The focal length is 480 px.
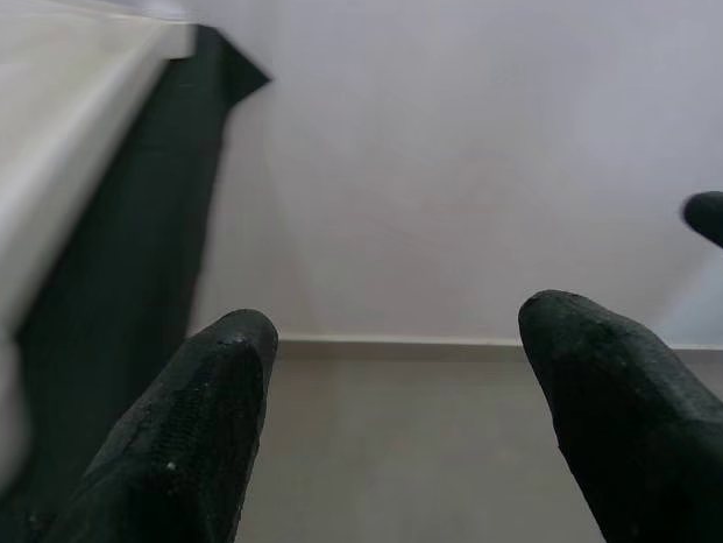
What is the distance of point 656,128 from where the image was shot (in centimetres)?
78.8

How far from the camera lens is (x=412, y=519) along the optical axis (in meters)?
0.815

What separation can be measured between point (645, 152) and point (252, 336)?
910mm

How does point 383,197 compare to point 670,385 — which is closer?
point 670,385

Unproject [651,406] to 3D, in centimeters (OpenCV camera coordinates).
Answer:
(3.8, 1.8, 6.2)

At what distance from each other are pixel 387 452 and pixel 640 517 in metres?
0.877

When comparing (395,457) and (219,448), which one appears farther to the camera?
(395,457)

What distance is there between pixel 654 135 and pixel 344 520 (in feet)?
2.747

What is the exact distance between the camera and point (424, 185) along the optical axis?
0.810 metres

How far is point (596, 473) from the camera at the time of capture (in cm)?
6.9

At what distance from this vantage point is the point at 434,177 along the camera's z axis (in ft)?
2.634

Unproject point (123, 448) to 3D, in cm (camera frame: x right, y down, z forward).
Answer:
(-3.0, 2.3, 6.1)

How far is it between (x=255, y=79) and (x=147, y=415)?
67.9cm

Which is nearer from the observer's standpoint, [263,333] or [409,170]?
[263,333]

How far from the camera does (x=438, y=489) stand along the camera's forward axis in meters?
0.850

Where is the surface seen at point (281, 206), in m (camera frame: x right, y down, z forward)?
(-0.137, -0.110, 0.810)

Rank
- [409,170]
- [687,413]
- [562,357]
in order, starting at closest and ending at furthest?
1. [687,413]
2. [562,357]
3. [409,170]

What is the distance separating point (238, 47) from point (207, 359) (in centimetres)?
67.4

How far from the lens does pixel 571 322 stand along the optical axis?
0.271 feet

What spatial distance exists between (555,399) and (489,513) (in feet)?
2.849

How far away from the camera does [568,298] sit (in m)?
0.091

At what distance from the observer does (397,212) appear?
2.736 ft

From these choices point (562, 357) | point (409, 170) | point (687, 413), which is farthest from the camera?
point (409, 170)
